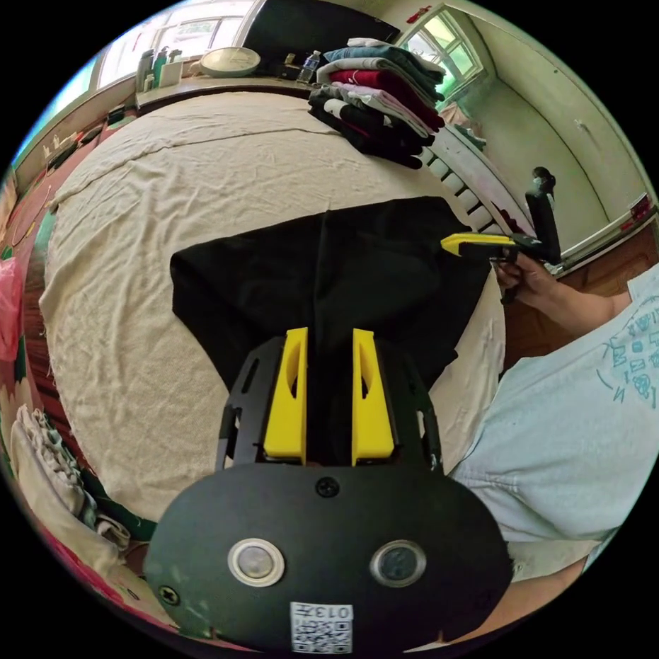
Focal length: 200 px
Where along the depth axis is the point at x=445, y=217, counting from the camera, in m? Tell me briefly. In this image, the depth of the point at x=445, y=217 is roughly 0.427 metres.
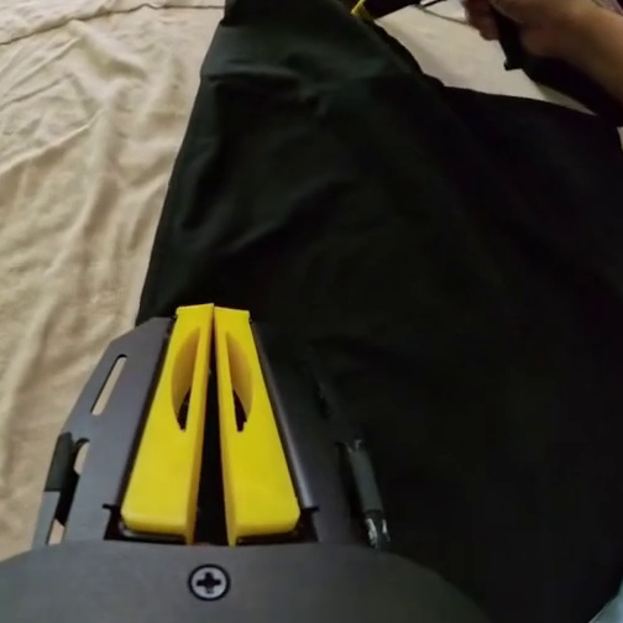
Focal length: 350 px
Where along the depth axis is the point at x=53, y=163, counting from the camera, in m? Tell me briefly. In this image, the depth of the point at x=53, y=163 is roughly 0.163 metres.
